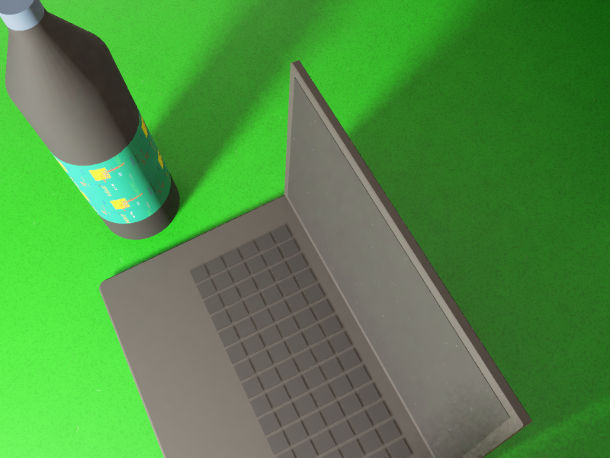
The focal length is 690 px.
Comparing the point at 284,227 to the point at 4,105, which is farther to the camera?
the point at 4,105

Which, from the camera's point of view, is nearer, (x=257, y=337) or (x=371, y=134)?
(x=257, y=337)

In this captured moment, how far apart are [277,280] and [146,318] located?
139 millimetres

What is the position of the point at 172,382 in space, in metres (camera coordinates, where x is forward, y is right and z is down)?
(0.663, -0.128, 0.149)

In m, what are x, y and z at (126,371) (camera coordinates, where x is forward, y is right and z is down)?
(0.684, -0.178, 0.142)

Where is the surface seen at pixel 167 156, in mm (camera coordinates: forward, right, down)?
(793, -159, -84)

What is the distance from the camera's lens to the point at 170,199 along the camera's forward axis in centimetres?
73.2

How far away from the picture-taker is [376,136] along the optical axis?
78.3cm

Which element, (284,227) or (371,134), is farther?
(371,134)

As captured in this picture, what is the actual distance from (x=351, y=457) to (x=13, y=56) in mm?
439

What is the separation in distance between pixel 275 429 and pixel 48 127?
33.3 cm

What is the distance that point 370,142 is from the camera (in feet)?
2.56

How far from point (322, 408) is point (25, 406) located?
0.964 feet

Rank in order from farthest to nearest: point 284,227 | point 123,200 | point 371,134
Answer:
1. point 371,134
2. point 284,227
3. point 123,200

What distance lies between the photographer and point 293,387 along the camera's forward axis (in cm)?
65.1

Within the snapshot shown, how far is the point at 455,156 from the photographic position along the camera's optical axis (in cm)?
76.3

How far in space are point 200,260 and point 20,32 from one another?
29.8cm

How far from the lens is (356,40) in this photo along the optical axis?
84.6cm

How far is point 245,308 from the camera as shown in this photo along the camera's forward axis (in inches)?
27.18

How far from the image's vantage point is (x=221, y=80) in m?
0.83

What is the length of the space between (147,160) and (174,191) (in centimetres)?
9.0

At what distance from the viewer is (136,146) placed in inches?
24.75

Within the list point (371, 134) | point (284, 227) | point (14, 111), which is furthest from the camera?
point (14, 111)
